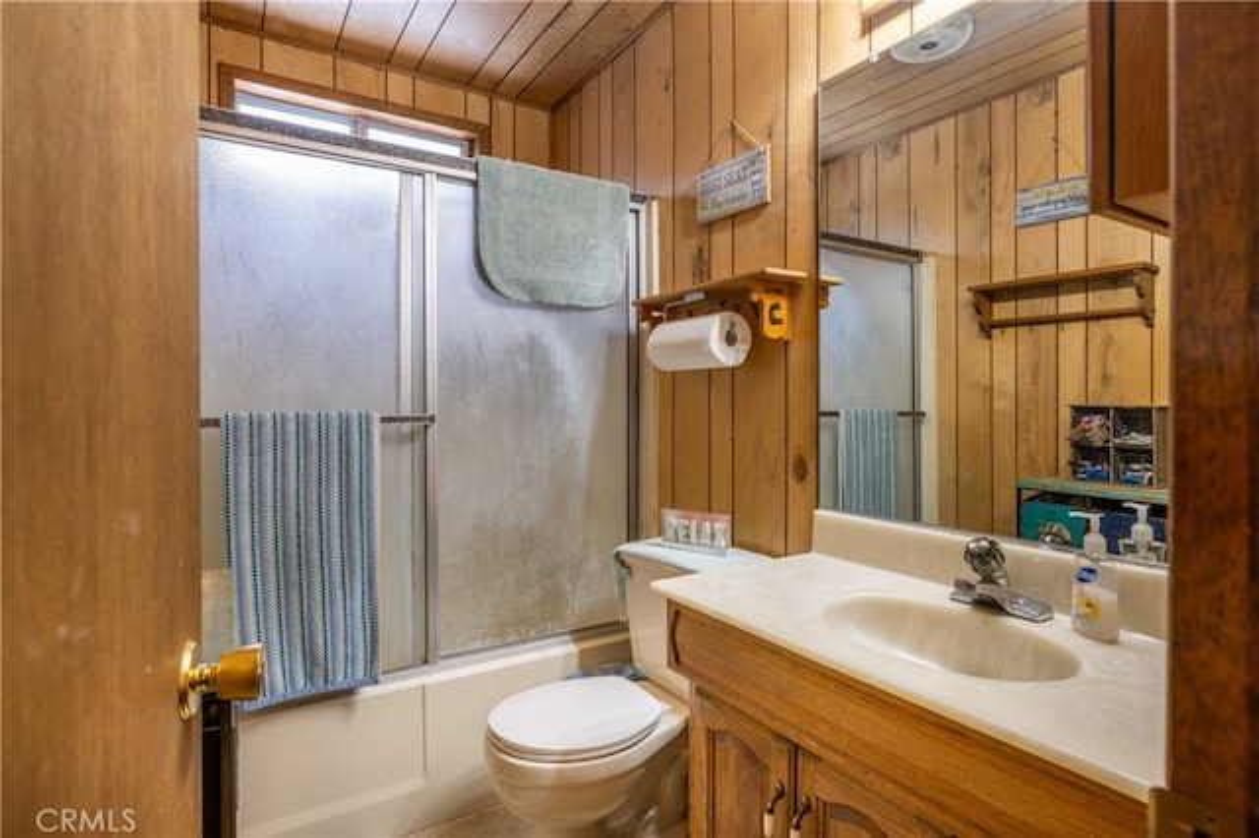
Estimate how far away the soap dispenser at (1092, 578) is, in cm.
103.8
